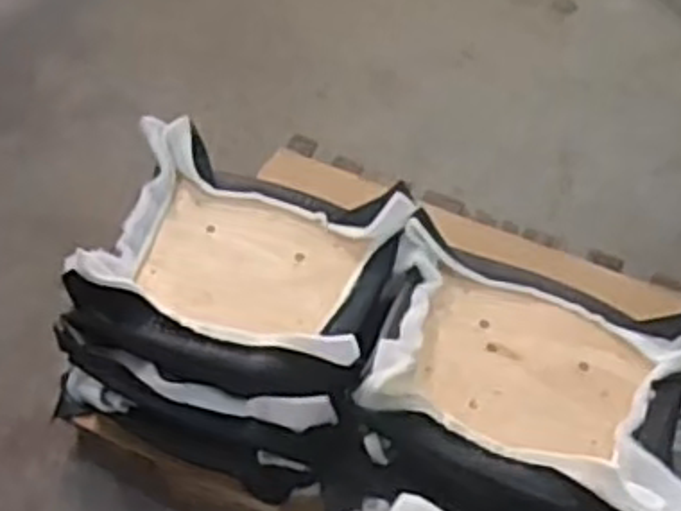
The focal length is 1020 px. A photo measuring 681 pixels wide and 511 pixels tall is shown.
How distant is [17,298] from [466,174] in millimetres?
1209

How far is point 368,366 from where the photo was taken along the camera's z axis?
1.551 metres

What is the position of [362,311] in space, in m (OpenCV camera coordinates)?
(0.035, 0.094, 1.706)

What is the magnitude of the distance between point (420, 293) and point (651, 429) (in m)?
0.417

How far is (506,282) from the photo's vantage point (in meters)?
1.768

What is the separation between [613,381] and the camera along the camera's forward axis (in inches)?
65.45

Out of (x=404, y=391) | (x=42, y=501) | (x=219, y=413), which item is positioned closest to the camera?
(x=404, y=391)

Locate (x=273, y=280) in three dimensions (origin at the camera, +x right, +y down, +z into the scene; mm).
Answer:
(-117, 44, 1727)

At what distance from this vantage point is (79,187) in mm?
2329

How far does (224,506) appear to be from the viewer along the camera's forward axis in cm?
179.5

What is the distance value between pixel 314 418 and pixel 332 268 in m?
0.288

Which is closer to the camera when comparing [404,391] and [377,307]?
[404,391]

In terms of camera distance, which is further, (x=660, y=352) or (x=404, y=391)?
(x=660, y=352)

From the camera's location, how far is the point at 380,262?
69.84 inches

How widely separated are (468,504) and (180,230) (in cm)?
66.3

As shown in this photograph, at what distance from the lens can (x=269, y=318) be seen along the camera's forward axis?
1669mm

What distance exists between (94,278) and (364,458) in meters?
0.500

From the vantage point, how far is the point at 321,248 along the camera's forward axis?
5.856 feet

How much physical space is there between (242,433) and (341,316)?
0.832ft

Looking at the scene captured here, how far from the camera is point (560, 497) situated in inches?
60.56

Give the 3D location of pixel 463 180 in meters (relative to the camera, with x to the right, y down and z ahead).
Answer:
(0.311, -0.193, 2.668)

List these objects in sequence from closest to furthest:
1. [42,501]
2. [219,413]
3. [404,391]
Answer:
[404,391] < [219,413] < [42,501]

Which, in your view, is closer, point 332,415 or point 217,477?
point 332,415
